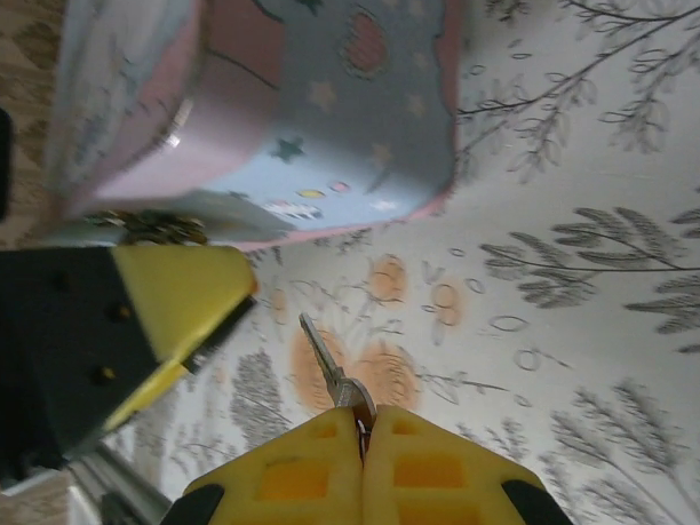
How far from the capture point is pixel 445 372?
0.143 metres

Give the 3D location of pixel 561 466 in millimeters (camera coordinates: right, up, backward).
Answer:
(56, -54, -116)

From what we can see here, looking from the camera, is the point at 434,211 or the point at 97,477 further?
the point at 97,477

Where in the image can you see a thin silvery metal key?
(326, 363)

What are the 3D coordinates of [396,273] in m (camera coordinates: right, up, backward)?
(0.017, -0.004, -0.159)

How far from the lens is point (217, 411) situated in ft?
0.875

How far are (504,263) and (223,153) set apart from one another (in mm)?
83

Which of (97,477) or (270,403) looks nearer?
(270,403)

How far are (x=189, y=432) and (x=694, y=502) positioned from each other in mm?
282

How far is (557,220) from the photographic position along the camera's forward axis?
116 mm

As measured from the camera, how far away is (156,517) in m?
0.349

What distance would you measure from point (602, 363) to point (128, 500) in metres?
0.440

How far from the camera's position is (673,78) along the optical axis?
0.317 feet

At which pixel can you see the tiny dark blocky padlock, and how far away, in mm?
(148, 227), 131 mm

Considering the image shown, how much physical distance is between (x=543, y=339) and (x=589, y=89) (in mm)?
65

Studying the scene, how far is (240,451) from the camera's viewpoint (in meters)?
0.246

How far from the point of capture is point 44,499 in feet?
1.951

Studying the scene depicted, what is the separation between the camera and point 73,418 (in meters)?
0.117

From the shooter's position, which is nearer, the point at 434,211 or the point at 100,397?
the point at 100,397
